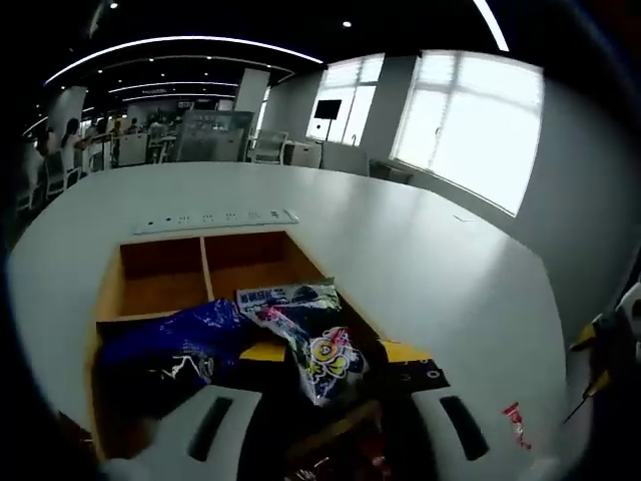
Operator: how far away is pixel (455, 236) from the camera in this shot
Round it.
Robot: The depth of pixel (455, 236) is 59 cm.
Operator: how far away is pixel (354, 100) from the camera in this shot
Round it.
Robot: The depth of pixel (354, 100) is 290 cm.
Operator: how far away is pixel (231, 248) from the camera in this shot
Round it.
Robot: The depth of pixel (231, 248) is 21 cm.
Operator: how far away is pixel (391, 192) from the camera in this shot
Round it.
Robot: The depth of pixel (391, 192) is 94 cm.
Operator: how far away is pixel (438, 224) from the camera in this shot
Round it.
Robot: The depth of pixel (438, 224) is 66 cm.
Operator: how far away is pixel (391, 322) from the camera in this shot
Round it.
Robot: The depth of pixel (391, 322) is 21 cm.
